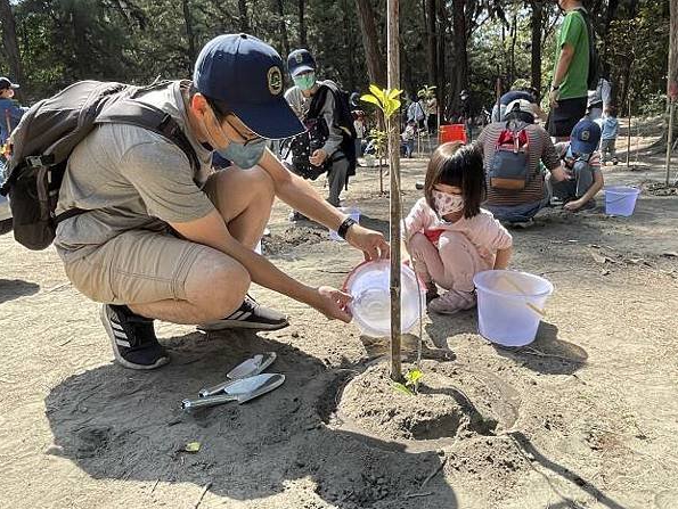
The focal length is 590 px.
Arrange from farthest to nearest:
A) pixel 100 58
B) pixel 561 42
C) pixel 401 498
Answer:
1. pixel 100 58
2. pixel 561 42
3. pixel 401 498

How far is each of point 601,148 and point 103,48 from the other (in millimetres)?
24585

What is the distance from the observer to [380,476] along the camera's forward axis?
1823 millimetres

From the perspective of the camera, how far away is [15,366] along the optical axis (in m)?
2.67

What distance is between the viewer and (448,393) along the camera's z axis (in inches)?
88.2

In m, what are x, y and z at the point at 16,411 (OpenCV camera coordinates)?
(-1.25, 0.61, 2.28)

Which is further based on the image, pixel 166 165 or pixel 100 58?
pixel 100 58

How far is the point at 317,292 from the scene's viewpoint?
2246 mm

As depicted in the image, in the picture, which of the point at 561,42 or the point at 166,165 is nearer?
the point at 166,165

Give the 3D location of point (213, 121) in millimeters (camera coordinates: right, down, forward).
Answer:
(-445, -473, 2102)

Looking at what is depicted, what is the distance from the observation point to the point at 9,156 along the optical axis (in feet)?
7.64

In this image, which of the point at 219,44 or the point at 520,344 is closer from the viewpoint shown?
the point at 219,44

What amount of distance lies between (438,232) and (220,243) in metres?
1.26

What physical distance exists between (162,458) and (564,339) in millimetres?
1866

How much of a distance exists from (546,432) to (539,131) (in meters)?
2.95

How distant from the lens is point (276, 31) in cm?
3136

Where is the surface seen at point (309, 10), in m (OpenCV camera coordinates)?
(-1.49, -12.28, 29.82)

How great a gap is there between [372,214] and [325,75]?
27.6 meters

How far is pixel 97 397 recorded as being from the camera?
7.71 feet

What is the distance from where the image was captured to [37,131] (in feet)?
7.21

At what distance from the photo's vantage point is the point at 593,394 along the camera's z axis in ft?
7.42

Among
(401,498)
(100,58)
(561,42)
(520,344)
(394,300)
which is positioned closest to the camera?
(401,498)

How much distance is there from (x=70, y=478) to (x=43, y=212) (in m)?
1.06
